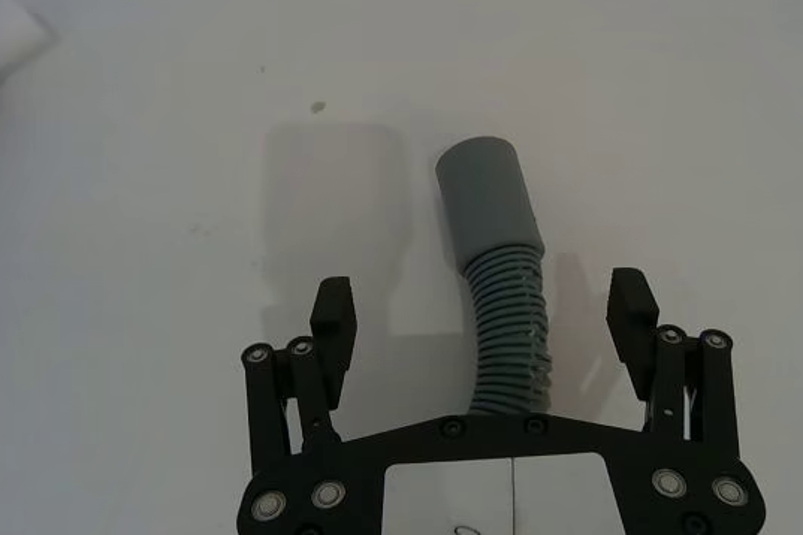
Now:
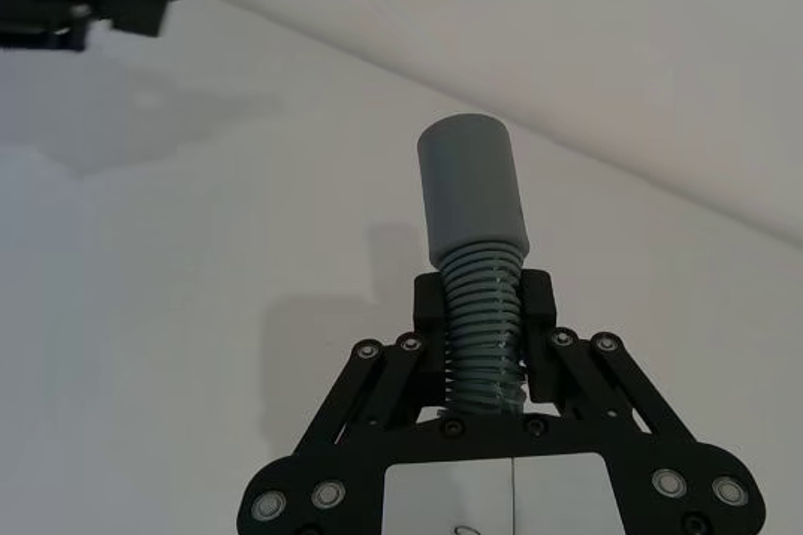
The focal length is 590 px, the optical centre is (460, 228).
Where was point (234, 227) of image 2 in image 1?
[50, 90]
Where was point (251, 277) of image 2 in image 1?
[87, 153]
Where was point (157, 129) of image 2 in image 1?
out of view
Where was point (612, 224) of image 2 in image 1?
[571, 0]
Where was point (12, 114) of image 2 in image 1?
out of view
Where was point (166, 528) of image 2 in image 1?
[25, 502]
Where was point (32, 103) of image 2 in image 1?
out of view
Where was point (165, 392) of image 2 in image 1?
out of view
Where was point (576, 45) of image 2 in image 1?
out of view
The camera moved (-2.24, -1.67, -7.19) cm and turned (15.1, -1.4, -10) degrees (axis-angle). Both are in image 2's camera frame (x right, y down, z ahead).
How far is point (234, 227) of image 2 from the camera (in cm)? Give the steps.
Same point in image 1: (50, 90)
Lens distortion: small
With the camera's turn undone = (50, 90) rotated by (-15.1, 1.4, 10) degrees = (102, 184)
Parallax in x = 102 - 234 = -132 px
Pixels from centre = 102 - 460 = -358 px
Depth = (focal length · move right - pixels from centre · move ahead) / parallax = (590 · (-2.24) - (-358) · (-7.19)) / (-132) = (-1321.6 - 2574.02) / (-132) = -3895.62 / (-132) = 29.5 cm
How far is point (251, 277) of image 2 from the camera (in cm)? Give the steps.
Same point in image 1: (87, 153)
Lens distortion: small
With the camera's turn undone = (87, 153) rotated by (-15.1, 1.4, 10) degrees = (116, 248)
Parallax in x = 116 - 251 = -135 px
Pixels from centre = 116 - 460 = -344 px
Depth = (focal length · move right - pixels from centre · move ahead) / parallax = (590 · (-2.24) - (-344) · (-7.19)) / (-135) = (-1321.6 - 2473.36) / (-135) = -3794.96 / (-135) = 28.1 cm
